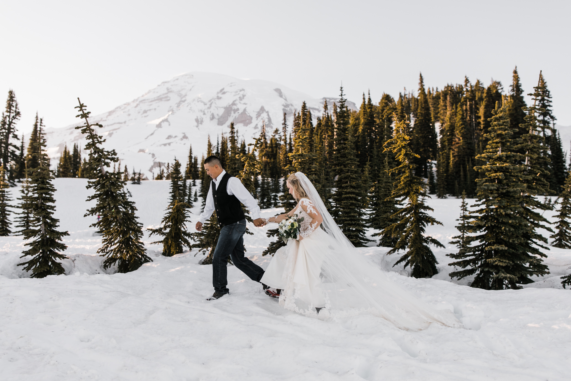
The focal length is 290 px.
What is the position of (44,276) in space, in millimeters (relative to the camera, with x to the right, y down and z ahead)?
(-9508, 3393, 11453)

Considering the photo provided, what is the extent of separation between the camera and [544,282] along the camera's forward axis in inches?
428

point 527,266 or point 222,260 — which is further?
point 527,266

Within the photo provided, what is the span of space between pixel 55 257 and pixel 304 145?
536 inches

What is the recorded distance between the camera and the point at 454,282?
1349 centimetres

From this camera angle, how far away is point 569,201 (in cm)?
2227

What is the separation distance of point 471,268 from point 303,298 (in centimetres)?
988

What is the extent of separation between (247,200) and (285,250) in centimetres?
137

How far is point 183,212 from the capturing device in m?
16.6

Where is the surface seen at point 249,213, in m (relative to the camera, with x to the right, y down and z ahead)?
(-2.13, 1.36, 16.97)

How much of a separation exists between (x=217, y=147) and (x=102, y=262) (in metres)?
62.4

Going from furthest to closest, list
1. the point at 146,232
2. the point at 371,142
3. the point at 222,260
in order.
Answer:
the point at 371,142 > the point at 146,232 > the point at 222,260

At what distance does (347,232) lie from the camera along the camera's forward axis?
825 inches

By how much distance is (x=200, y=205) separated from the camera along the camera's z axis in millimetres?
56000

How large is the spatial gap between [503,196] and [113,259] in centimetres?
1544

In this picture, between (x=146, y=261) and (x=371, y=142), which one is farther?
(x=371, y=142)

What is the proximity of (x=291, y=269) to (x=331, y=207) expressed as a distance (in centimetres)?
1589

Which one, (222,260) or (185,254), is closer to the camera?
(222,260)

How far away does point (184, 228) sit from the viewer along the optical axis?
55.7 feet

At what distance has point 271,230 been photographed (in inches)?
565

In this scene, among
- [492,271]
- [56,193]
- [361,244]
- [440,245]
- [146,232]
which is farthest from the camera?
[56,193]

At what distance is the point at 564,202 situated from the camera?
22.5m

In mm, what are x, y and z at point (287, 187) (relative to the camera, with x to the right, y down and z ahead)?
(52, -75, 6328)
